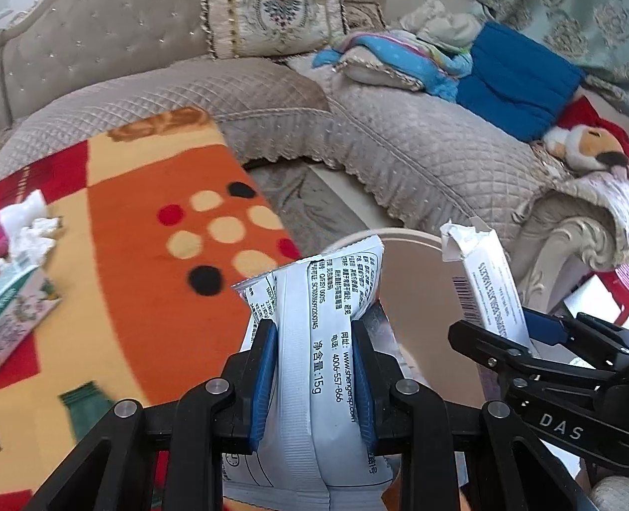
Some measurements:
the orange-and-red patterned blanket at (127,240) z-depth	254 mm.
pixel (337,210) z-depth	1066 mm.
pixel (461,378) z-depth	384 mm.
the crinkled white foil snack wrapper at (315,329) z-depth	110 mm.
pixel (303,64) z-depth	1209 mm.
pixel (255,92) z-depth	933 mm.
